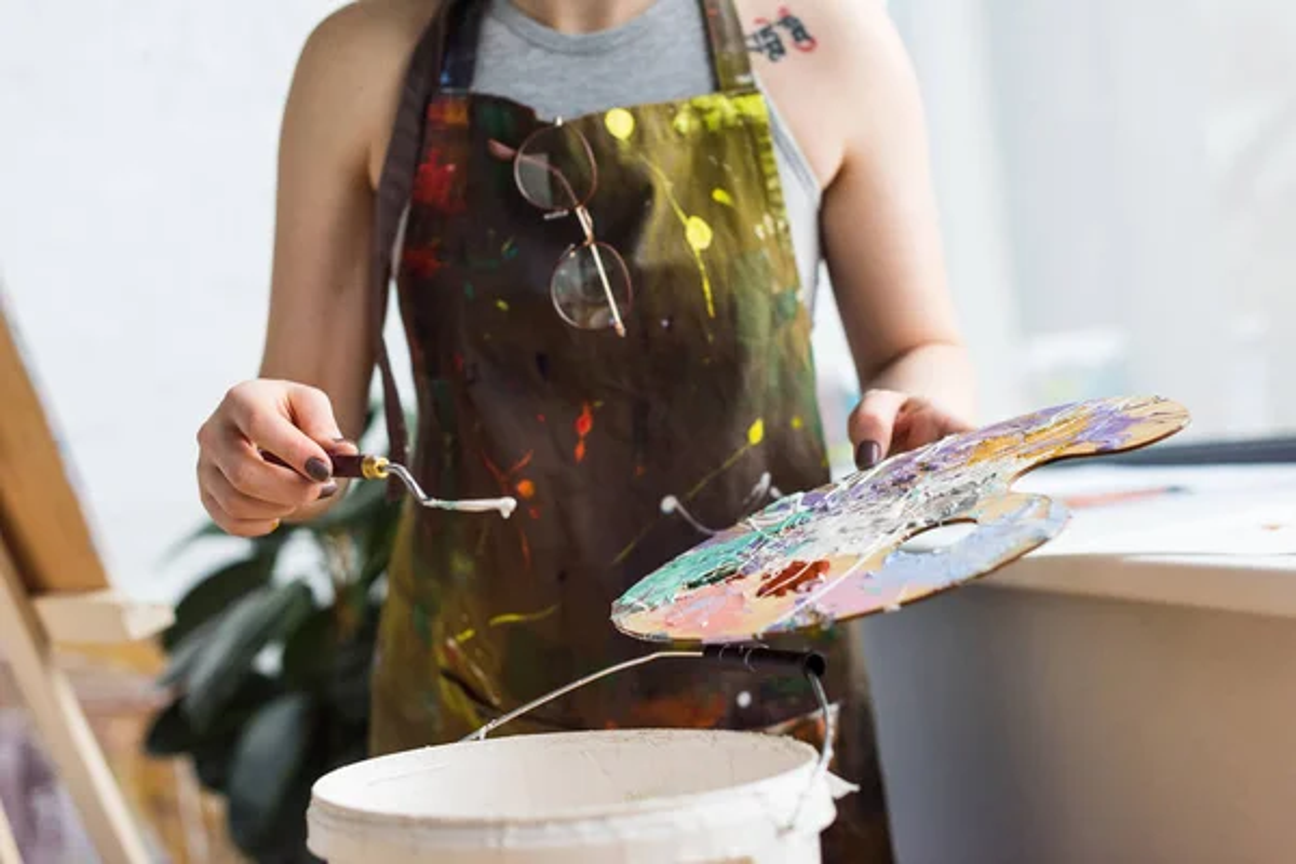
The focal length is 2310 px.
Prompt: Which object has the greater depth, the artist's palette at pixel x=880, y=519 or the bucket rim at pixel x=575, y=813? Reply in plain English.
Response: As for the artist's palette at pixel x=880, y=519 and the bucket rim at pixel x=575, y=813, the farther away is the artist's palette.

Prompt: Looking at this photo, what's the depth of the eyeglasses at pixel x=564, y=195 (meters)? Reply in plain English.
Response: The eyeglasses at pixel x=564, y=195 sits 1.576 m from the camera.

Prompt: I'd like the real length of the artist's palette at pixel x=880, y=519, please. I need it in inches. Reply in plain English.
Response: The longest measurement of the artist's palette at pixel x=880, y=519 is around 12.8 in.

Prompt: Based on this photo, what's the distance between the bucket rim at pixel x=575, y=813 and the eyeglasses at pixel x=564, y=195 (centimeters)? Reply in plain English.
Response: Measured point to point, the bucket rim at pixel x=575, y=813 and the eyeglasses at pixel x=564, y=195 are 59.5 cm apart.

